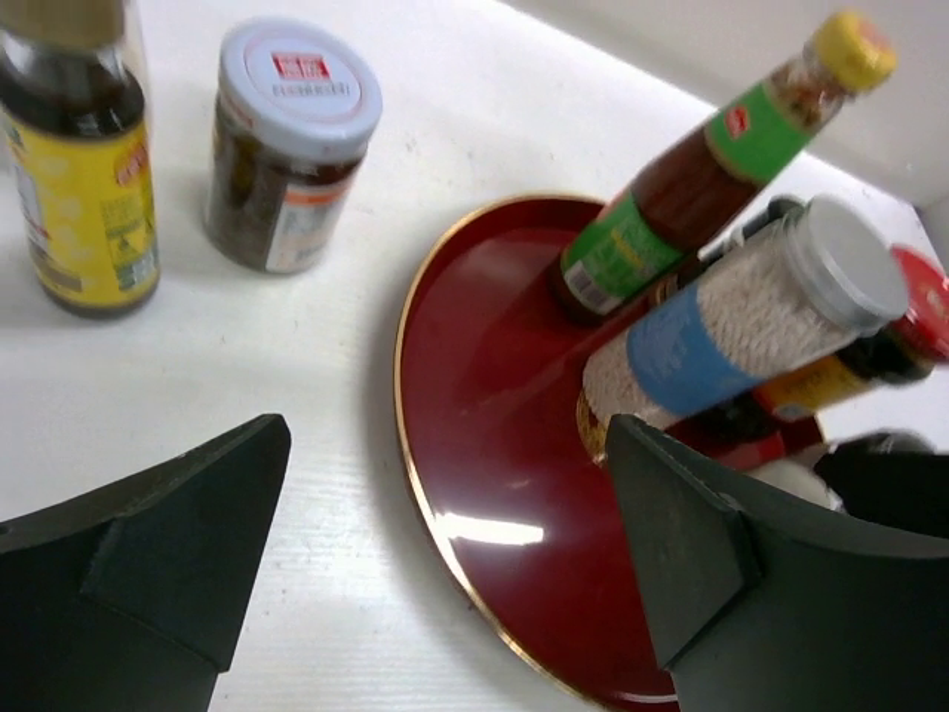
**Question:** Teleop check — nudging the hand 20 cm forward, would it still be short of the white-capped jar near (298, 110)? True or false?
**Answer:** false

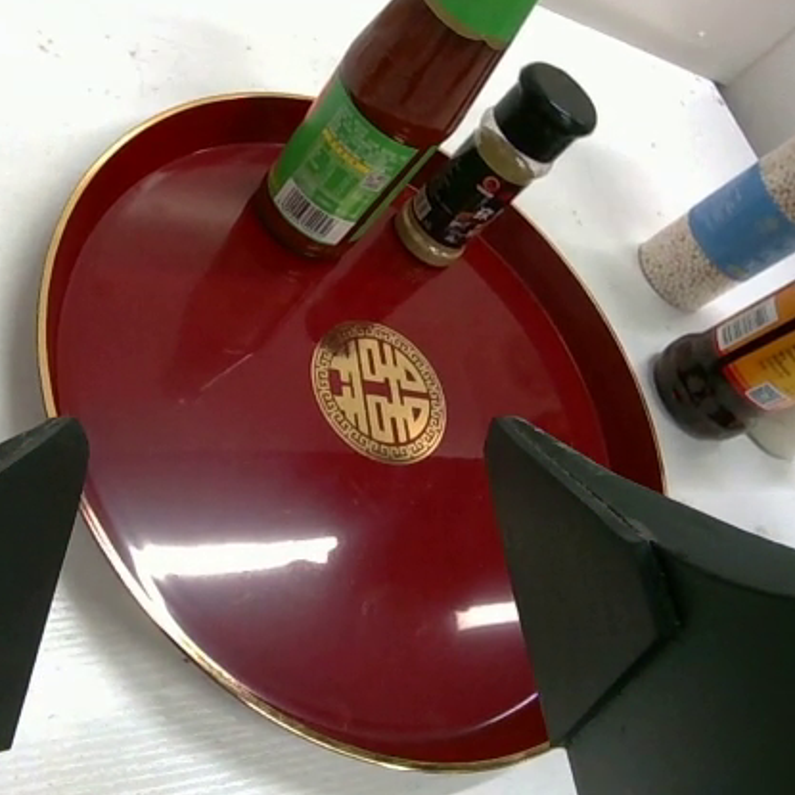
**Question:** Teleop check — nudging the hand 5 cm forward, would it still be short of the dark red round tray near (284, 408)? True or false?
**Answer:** true

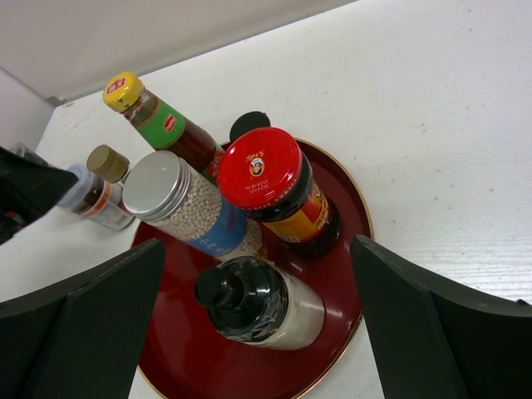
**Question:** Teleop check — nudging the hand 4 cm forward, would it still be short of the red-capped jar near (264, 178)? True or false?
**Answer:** true

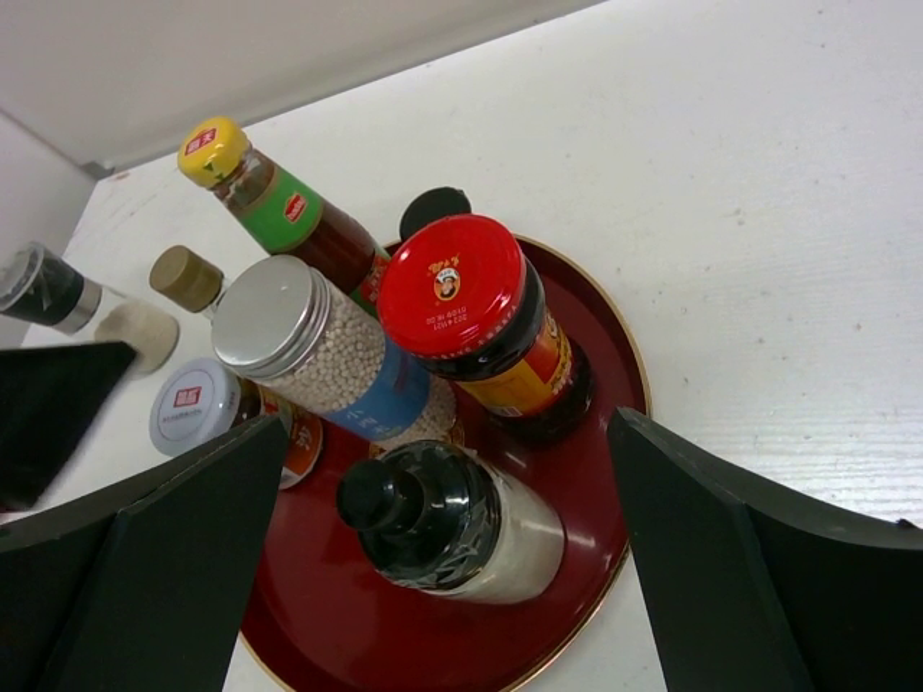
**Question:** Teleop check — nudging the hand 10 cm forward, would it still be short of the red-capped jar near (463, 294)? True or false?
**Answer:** false

